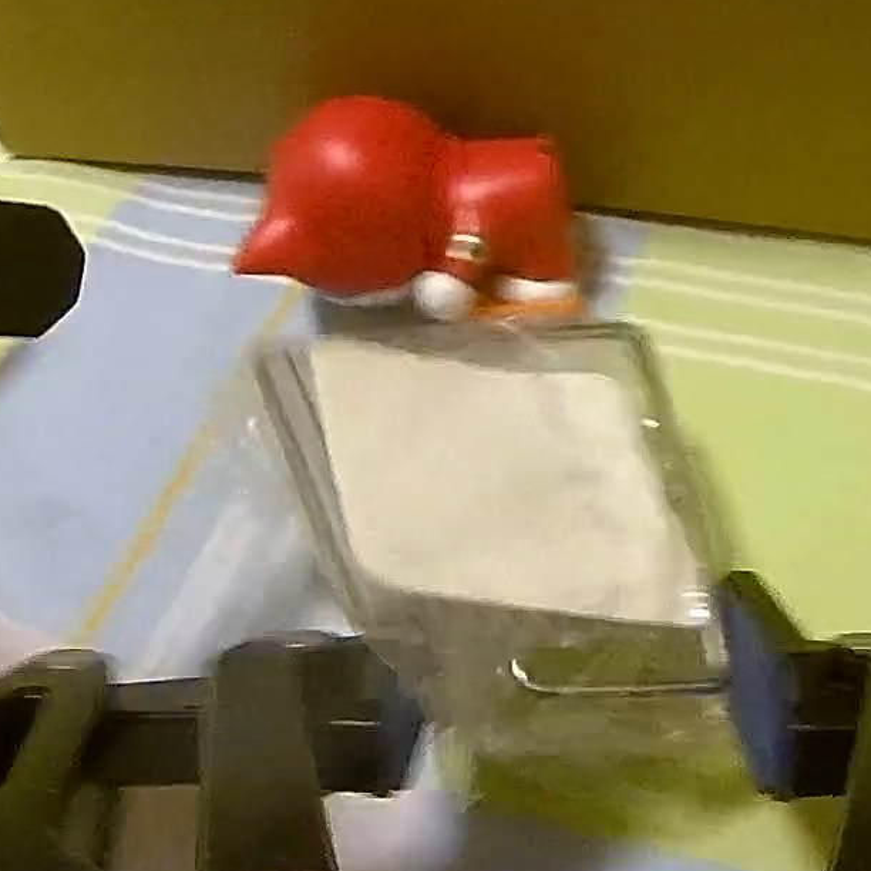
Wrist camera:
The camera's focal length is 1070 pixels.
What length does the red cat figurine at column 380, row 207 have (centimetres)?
About 6.6 cm

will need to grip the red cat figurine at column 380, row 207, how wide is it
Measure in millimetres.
About 35 mm

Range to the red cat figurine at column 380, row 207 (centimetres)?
About 20.7 cm

